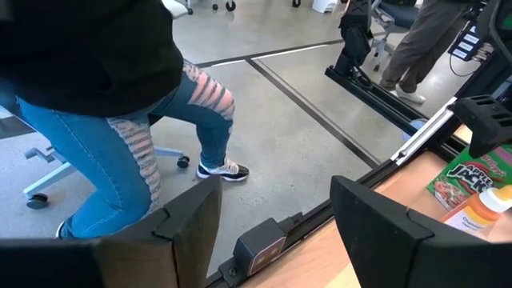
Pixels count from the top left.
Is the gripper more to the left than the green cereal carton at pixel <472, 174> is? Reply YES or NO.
YES.
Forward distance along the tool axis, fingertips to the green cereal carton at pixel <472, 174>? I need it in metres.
0.229 metres.
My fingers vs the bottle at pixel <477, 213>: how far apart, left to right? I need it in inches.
Right: 10.4 inches.
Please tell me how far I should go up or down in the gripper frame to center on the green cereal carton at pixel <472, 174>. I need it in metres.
Down: 0.114 metres.
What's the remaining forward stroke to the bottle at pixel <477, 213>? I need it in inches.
6.8 inches.
